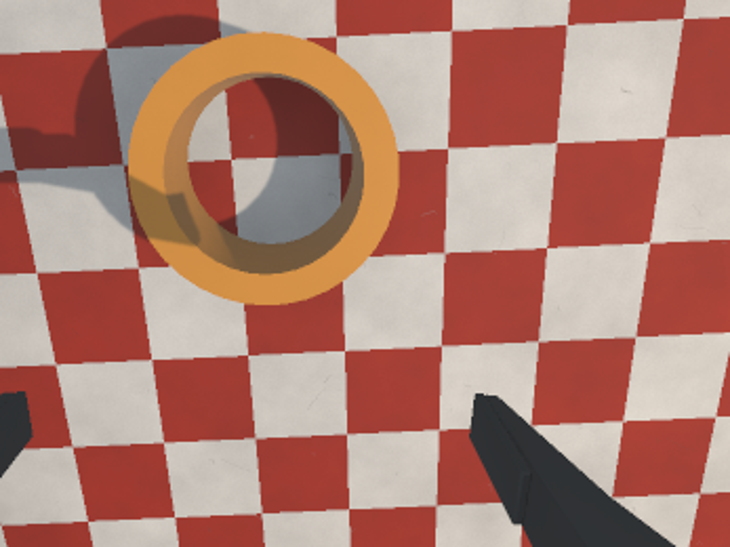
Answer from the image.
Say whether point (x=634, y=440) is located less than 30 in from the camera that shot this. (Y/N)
Y
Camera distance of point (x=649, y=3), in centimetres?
25 cm from the camera.
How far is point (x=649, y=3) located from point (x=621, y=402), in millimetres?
195 mm
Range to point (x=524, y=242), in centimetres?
That's 28 cm.
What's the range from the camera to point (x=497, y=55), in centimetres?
25 cm or so.
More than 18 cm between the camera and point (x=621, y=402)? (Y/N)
Y
